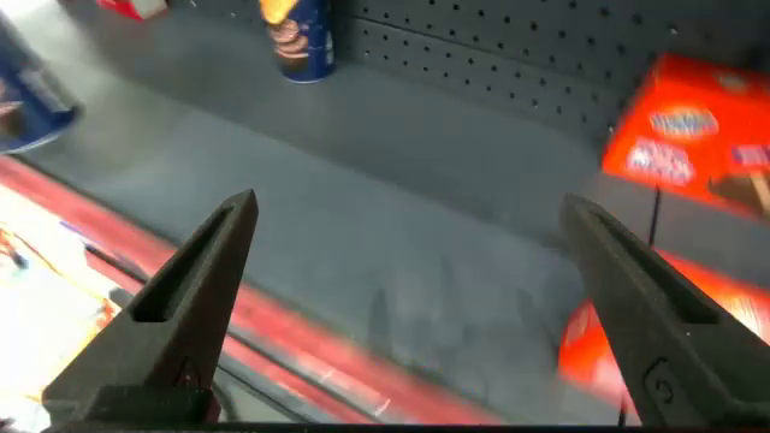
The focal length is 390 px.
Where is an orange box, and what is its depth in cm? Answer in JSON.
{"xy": [688, 148], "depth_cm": 32.1}
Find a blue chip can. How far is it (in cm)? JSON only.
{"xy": [39, 108], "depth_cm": 32.1}
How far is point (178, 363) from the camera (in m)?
0.074
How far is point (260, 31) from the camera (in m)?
0.510
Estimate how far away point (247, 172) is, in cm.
37.9
